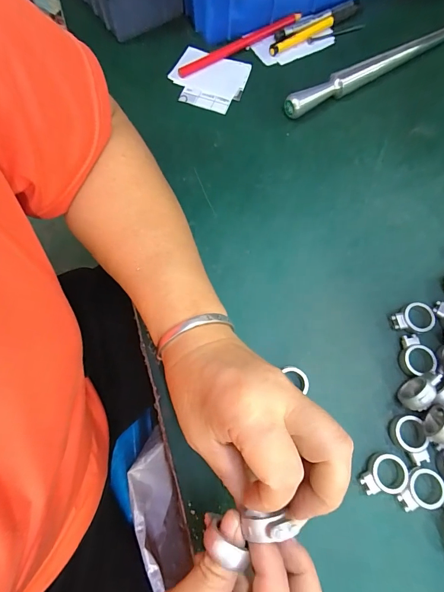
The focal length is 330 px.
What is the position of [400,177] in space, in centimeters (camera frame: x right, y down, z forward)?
(18.0, -11.9, 33.1)

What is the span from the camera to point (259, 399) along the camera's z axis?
0.533 ft

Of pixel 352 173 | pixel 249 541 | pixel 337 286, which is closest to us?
pixel 249 541

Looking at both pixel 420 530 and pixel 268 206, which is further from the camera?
pixel 268 206

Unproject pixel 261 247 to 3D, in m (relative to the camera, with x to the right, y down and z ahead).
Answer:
(0.036, -0.044, 0.301)

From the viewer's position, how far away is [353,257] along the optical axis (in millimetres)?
298

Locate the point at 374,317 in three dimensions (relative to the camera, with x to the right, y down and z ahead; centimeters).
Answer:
(13.2, 1.8, 28.4)

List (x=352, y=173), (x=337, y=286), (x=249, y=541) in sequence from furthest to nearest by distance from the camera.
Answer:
(x=352, y=173), (x=337, y=286), (x=249, y=541)

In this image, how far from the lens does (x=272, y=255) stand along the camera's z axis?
29.9 centimetres

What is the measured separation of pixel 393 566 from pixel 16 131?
1.166 ft

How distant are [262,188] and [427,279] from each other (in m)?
0.172

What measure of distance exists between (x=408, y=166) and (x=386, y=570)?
34.7 cm

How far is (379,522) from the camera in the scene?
235mm

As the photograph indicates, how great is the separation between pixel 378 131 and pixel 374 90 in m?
0.061

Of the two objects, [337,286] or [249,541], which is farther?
[337,286]

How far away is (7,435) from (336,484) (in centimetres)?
17.3

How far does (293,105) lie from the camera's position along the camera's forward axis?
1.096 feet

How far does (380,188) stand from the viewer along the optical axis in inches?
12.91

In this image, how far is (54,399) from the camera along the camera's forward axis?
209 millimetres

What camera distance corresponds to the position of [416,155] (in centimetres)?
33.8

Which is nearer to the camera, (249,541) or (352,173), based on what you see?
(249,541)

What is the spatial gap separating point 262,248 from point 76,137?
0.169 m

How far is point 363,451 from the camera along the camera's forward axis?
9.86 inches
